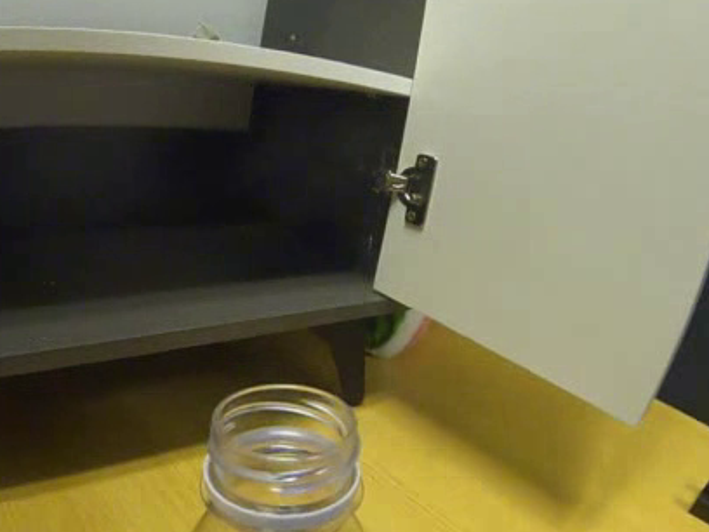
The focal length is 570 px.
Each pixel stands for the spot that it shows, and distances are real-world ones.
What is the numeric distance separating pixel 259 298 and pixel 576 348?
0.207 m

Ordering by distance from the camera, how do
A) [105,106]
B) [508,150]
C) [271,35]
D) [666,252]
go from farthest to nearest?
[271,35]
[105,106]
[508,150]
[666,252]

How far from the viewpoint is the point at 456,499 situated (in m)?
0.362

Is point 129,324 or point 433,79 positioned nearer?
point 129,324

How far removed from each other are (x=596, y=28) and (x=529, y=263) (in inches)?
6.80

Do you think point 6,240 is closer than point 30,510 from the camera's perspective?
No

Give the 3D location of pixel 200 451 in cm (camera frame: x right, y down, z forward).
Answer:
(-10.8, 14.9, 36.3)

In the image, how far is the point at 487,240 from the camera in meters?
0.351

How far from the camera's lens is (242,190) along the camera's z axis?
1.873 feet

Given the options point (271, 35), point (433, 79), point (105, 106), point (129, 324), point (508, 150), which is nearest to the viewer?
point (129, 324)

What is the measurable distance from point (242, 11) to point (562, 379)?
20.65 inches

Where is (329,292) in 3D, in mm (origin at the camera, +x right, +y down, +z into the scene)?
(-18, 22, 400)

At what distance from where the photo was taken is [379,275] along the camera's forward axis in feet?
1.354

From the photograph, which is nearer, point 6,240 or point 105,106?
point 6,240

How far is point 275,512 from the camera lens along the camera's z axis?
96 millimetres

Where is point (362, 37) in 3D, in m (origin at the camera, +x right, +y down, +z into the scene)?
(0.013, -0.235, 0.465)

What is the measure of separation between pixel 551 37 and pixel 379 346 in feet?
1.125

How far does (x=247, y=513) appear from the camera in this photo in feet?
0.316

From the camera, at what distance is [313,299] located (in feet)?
1.250

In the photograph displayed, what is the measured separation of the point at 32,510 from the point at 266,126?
1.436ft

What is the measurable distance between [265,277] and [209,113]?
0.785 ft

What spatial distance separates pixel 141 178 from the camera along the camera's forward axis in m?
0.519

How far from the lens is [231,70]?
32.6 cm
